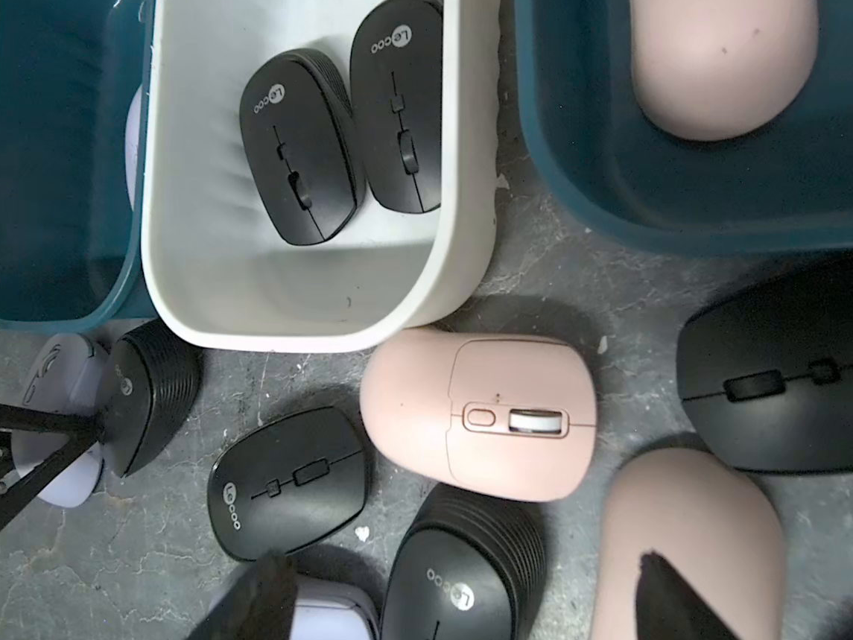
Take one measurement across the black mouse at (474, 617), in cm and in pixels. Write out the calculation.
Physical size ≈ 5.8 cm
Opposite edges: (387, 583), (523, 637)
Size in pixels = √((523 - 387)² + (637 - 583)²) = 146 px
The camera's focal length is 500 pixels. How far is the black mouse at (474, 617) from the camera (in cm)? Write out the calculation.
Distance from the camera = focal length × physical size / size in pixels = 500 × 5.8 / 146 = 19.9 cm
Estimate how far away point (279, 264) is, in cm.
27.2
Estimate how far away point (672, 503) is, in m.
0.166
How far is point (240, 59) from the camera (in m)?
0.270
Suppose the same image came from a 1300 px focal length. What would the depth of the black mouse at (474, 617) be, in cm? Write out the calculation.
Distance from the camera = focal length × physical size / size in pixels = 1300 × 5.8 / 146 = 51.6 cm
